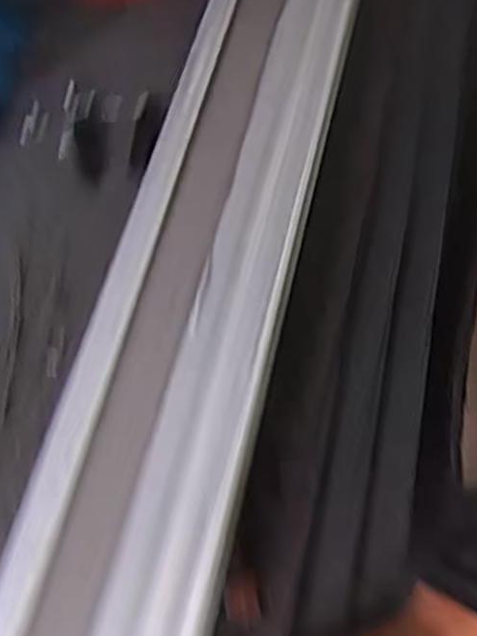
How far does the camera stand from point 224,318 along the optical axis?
54.6 cm

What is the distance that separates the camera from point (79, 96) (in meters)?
0.700

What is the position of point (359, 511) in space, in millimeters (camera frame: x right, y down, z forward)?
(70, 111, 436)

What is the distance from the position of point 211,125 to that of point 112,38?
0.127 m

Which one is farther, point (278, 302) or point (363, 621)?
point (278, 302)

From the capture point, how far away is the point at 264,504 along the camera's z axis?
0.473 m

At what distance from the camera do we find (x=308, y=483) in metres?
0.476

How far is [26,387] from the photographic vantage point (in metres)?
0.542

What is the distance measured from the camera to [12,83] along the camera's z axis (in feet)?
2.258

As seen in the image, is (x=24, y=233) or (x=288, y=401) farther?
(x=24, y=233)

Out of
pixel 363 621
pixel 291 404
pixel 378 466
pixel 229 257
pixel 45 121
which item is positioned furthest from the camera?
pixel 45 121

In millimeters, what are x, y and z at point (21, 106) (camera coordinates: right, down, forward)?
(-186, -180, 692)

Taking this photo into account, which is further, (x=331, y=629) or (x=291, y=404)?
(x=291, y=404)

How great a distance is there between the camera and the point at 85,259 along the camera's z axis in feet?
1.918

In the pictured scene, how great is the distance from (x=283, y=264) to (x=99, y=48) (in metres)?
0.286

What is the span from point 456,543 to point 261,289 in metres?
0.255

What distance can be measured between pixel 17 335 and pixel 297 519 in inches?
9.72

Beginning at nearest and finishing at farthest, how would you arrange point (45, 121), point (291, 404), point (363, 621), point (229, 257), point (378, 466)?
point (363, 621) < point (378, 466) < point (291, 404) < point (229, 257) < point (45, 121)

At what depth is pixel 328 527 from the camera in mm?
450

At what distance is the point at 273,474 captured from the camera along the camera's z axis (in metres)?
0.484

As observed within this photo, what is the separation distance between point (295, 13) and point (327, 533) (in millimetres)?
482

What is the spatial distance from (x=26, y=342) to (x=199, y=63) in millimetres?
310

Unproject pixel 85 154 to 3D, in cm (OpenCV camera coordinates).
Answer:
(-12.7, -13.4, 66.4)
